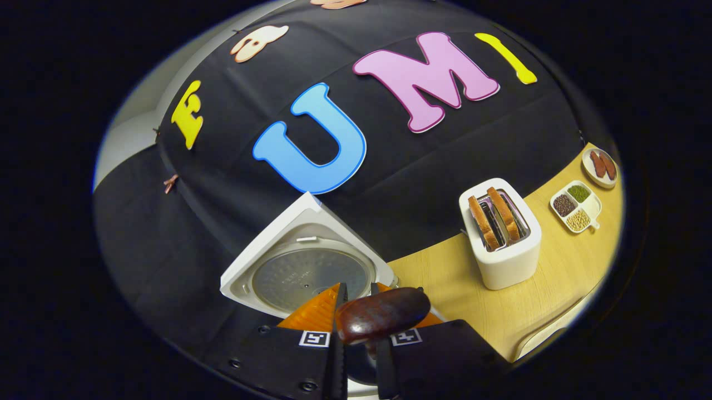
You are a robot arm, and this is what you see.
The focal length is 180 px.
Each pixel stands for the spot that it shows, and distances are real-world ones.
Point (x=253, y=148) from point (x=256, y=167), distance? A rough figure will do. 71 mm
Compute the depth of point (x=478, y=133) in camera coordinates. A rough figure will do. 392 mm
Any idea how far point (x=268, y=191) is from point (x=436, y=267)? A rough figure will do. 583 mm
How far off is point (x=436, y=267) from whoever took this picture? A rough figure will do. 451 mm
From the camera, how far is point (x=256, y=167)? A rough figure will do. 504 mm
